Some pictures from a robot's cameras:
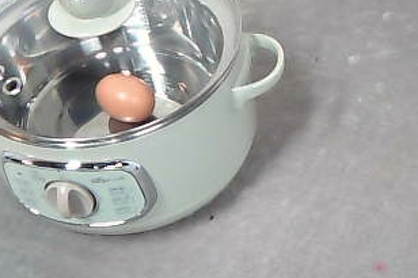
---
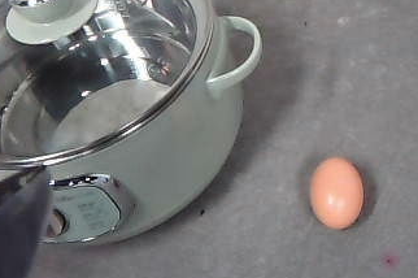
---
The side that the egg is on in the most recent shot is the right.
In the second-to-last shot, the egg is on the left.
